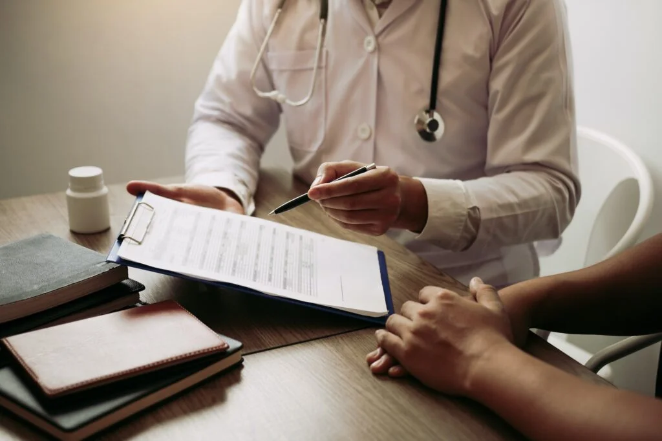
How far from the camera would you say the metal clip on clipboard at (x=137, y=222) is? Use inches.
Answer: 41.0 in
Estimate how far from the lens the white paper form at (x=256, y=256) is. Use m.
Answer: 1.052 m
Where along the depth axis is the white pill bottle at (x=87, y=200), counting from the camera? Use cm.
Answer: 115.8 cm
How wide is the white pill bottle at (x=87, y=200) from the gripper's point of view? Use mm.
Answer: 48 mm
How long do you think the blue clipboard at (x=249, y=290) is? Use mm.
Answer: 294 mm
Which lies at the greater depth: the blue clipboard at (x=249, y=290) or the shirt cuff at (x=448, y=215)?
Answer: The shirt cuff
